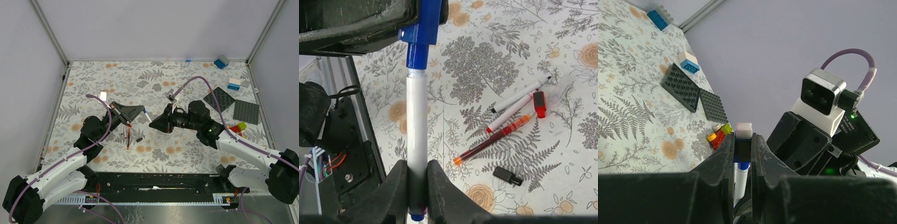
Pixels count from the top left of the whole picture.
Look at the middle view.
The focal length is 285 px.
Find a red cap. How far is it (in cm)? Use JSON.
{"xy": [539, 105], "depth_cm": 35.3}
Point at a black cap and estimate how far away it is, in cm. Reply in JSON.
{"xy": [507, 176], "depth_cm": 33.5}
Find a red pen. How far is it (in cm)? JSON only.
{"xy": [493, 139], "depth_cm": 37.1}
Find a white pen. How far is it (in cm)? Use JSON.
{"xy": [416, 120], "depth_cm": 12.1}
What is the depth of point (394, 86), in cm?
52.6
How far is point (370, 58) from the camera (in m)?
0.603
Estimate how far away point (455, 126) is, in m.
0.418
